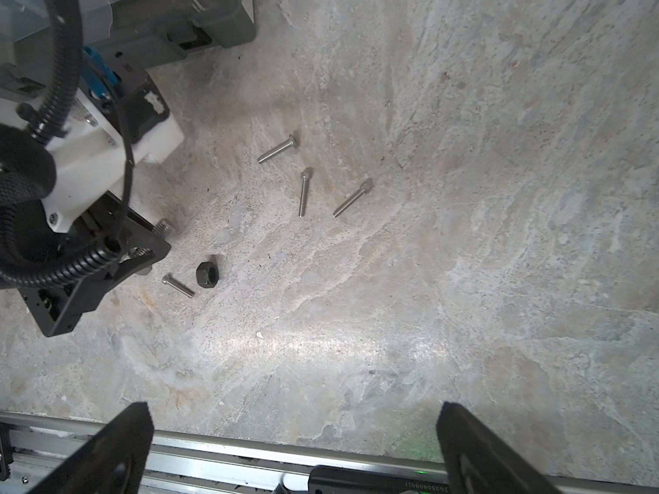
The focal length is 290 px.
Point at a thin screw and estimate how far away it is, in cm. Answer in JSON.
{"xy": [288, 143], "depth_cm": 24.5}
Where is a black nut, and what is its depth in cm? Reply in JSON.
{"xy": [206, 271], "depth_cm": 26.5}
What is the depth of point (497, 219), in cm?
21.4
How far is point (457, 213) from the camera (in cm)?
22.1
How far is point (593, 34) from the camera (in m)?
0.190
